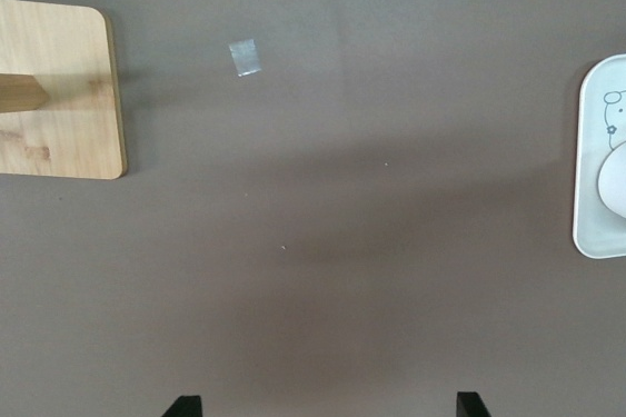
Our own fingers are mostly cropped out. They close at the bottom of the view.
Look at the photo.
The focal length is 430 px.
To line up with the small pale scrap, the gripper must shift left.
